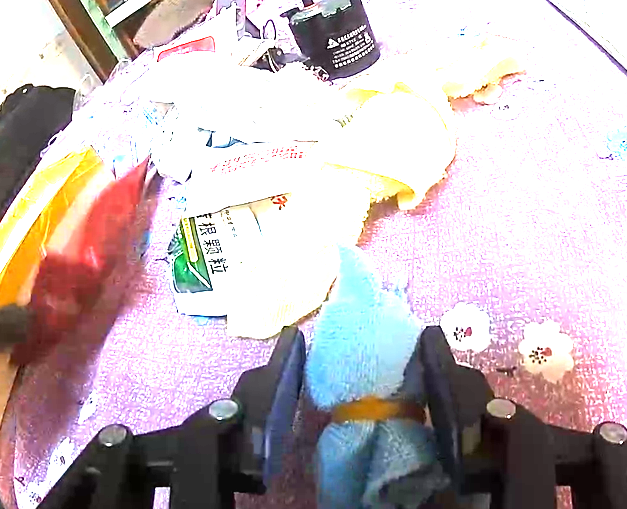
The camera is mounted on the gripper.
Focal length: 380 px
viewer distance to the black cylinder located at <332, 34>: 0.239 m
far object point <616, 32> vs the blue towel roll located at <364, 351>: point <616, 32>
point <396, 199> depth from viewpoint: 0.168 m
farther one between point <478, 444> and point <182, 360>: point <182, 360>
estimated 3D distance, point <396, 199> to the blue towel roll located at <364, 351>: 0.090 m
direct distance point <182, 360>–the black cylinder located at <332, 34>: 0.227 m
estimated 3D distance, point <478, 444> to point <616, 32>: 0.279 m
